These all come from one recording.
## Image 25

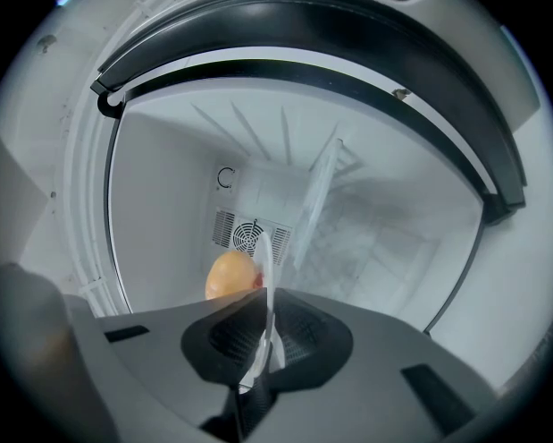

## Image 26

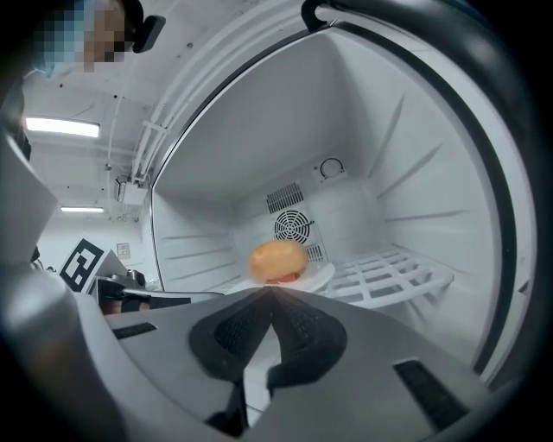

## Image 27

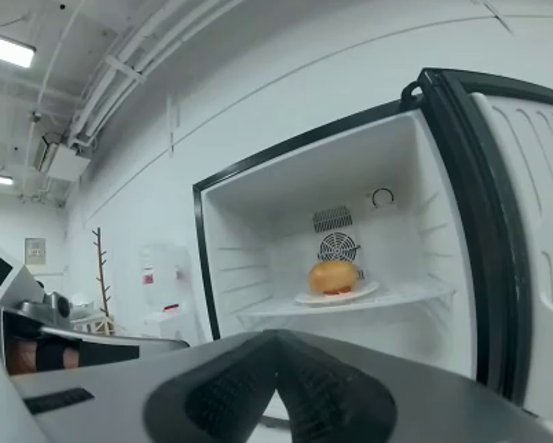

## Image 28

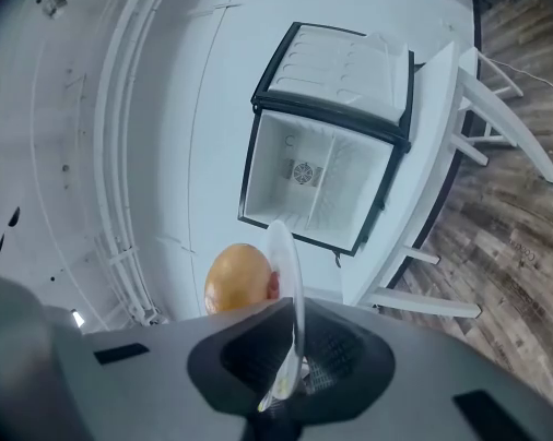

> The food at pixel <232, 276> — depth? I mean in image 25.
130 mm
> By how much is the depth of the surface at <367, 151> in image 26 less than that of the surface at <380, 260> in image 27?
262 mm
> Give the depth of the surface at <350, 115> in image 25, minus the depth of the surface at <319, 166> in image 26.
-186 mm
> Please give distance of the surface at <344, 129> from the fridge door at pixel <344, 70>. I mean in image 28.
191 mm
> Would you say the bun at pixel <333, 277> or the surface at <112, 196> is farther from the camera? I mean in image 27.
the surface at <112, 196>
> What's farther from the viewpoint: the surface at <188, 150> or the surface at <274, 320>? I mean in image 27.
the surface at <188, 150>
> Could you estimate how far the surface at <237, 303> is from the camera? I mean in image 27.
375 mm
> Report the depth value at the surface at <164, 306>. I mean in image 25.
214 mm
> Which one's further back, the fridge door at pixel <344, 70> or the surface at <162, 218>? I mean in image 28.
the surface at <162, 218>
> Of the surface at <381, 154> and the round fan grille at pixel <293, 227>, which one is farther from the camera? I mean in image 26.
the round fan grille at pixel <293, 227>
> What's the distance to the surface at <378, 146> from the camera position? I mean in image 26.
113 mm
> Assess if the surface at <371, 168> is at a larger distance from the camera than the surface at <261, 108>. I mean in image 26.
yes
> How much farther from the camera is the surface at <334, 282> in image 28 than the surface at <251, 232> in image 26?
1024 mm
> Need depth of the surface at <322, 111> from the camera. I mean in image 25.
72 mm
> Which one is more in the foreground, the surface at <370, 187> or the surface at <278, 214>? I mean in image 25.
the surface at <370, 187>
